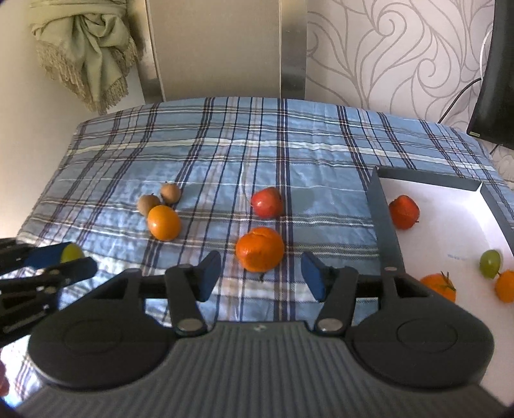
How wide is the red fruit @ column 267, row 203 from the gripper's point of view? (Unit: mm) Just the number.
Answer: 30
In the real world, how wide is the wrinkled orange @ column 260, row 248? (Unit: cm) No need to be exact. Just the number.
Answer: 4
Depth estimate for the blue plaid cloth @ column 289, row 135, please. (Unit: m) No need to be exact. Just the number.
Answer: 0.36
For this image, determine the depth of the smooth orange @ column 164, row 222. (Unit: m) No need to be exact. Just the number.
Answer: 0.21
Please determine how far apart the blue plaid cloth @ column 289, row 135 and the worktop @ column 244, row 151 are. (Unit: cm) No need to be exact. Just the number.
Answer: 8
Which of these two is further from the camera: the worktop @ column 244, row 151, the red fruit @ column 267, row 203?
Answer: worktop
